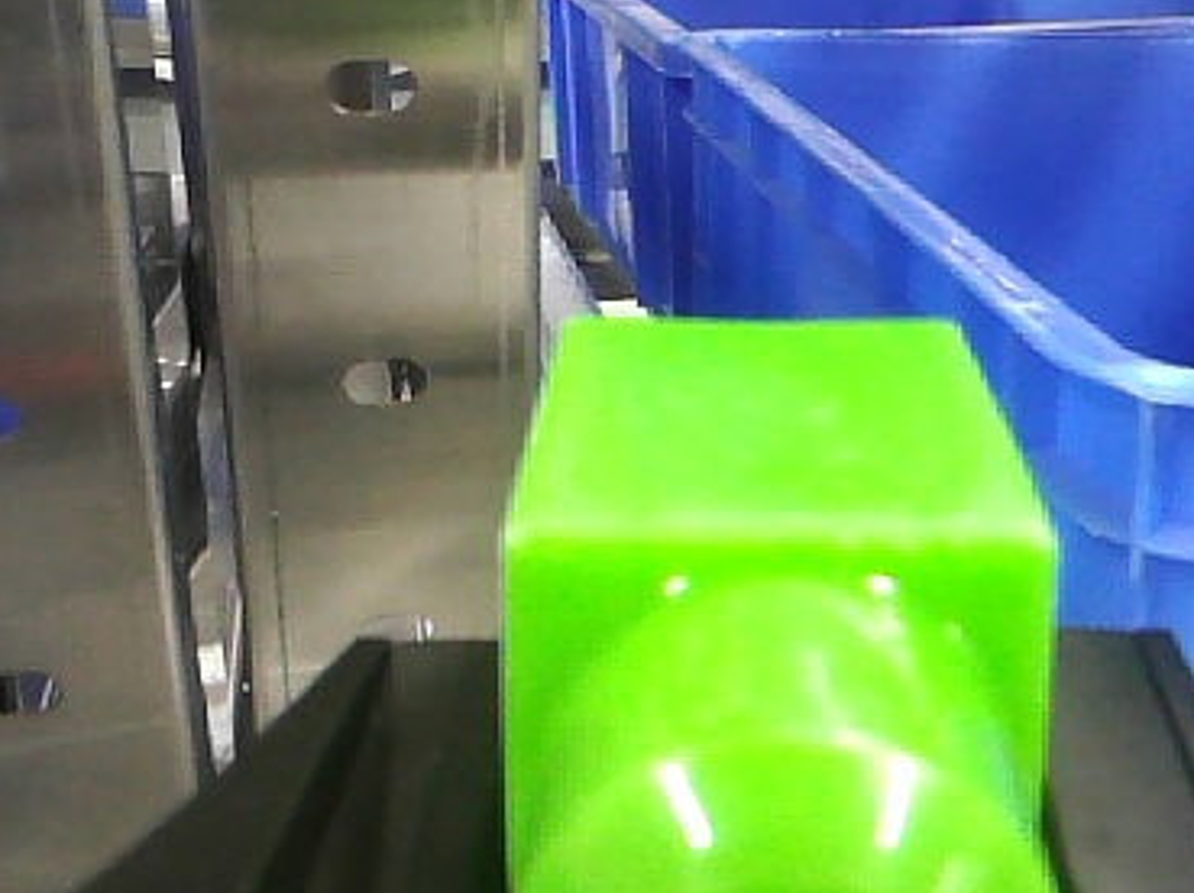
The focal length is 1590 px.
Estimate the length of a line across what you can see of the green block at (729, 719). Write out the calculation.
Real size ~ 3.0 cm
Edge pixels: (503, 719), (1050, 719)
Apparent size = 1050 - 503 = 547 px
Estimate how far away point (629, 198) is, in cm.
73.0
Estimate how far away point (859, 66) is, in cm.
62.2
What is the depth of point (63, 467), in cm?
22.1
